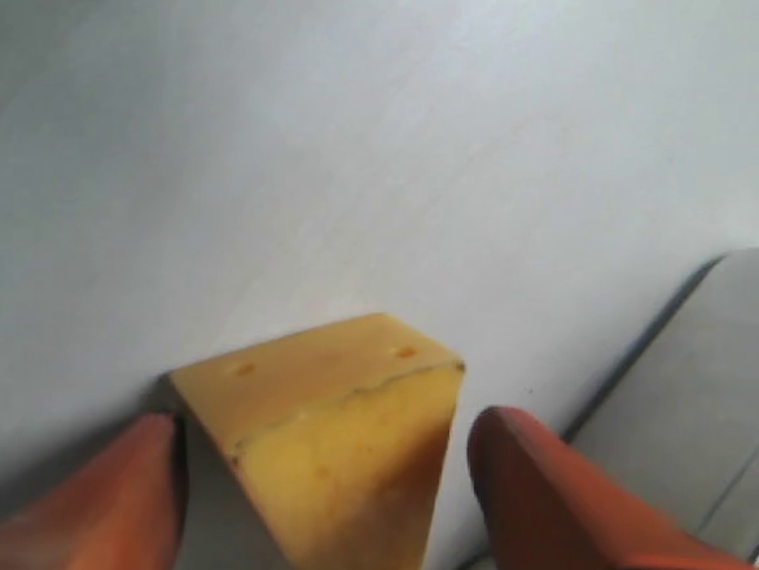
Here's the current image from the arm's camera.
What is the distance between the camera and the cheese seen at 319,494?
4 inches
